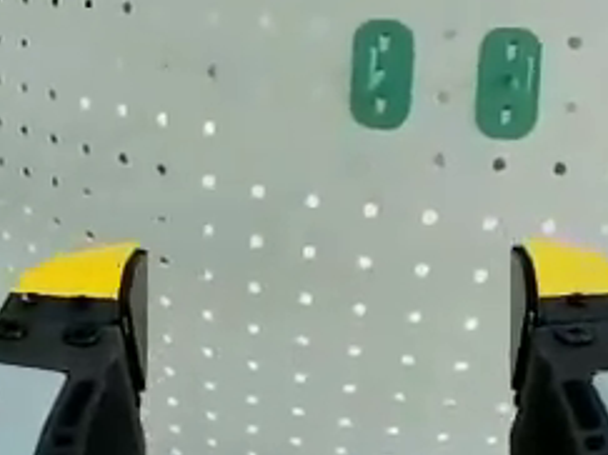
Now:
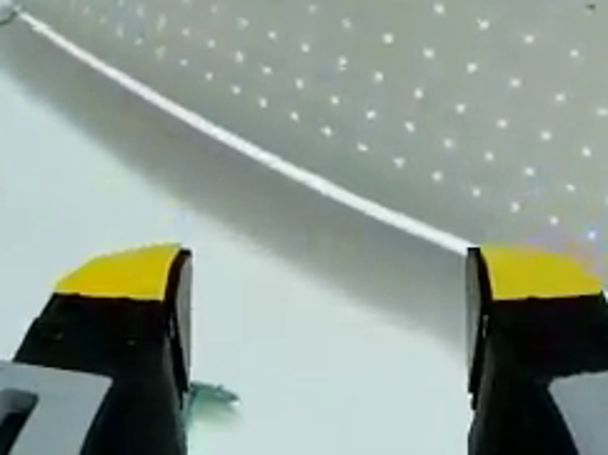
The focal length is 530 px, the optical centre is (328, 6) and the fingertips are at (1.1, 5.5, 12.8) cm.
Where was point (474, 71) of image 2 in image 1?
[411, 363]
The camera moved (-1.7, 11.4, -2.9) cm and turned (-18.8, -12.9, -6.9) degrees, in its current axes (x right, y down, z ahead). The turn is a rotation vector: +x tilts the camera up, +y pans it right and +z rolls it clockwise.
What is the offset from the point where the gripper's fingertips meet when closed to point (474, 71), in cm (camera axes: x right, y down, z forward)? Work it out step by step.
Match in image 1: (411, 363)
Lens distortion: too large to triangulate
Depth by eye ≈ 28.1 cm
Right of the camera ≈ 8.0 cm
Down from the camera ≈ 3.6 cm
From the fingertips = (right, down, depth) - fingertips = (8.0, 3.6, 28.1) - (1.1, 5.5, 12.8) = (6.9, -1.9, 15.3) cm
Would the fingertips close on that exact spot? no
